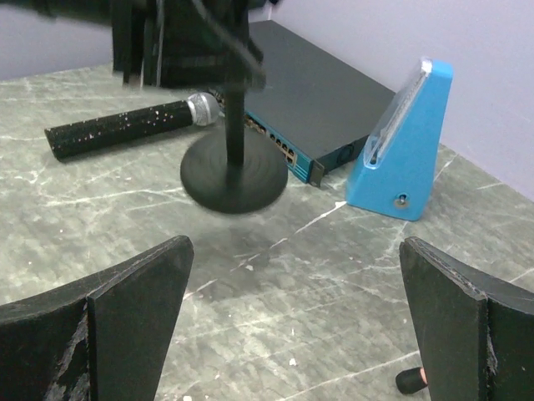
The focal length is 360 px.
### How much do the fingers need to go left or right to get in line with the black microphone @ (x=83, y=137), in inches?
left: 11.3 in

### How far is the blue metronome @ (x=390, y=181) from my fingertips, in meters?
~0.342 m

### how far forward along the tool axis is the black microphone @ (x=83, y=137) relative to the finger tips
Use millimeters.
~276 mm

